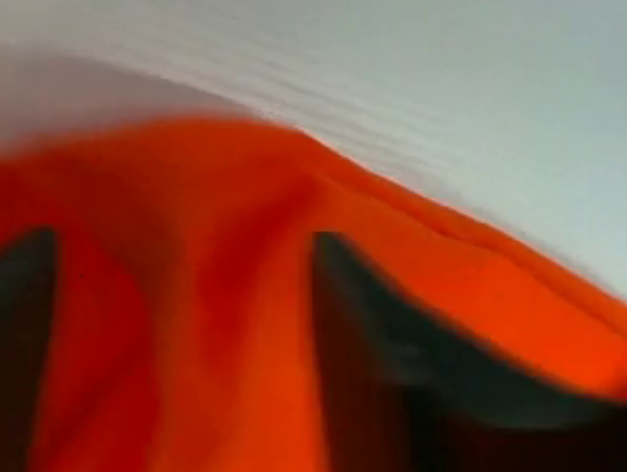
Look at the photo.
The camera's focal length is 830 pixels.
Identify the one closer to the camera: point (370, 390) or point (177, 75). Reply in plain English.
Answer:
Between point (370, 390) and point (177, 75), the one more in the foreground is point (370, 390).
camera to point (98, 470) distance pls
Reply in plain English.
Answer:
The distance from the camera to point (98, 470) is 0.220 meters.
depth from camera for point (373, 307)
Reply in plain English.
Answer:
Point (373, 307) has a depth from the camera of 0.106 meters.
Which one is closer to the lens, point (496, 211) or point (47, 400), in this image? Reply in plain English.
Answer:
Of point (496, 211) and point (47, 400), the shallower in depth is point (47, 400).
What's the distance from my viewpoint to point (149, 183)? Reply in plain English.
Answer:
The distance from the camera to point (149, 183) comes out to 0.206 meters.
Taking depth into account, what's the distance between point (98, 470) and point (149, 183)? Reply in plain English.
Answer:
A straight line from point (98, 470) to point (149, 183) would be 0.078 meters long.
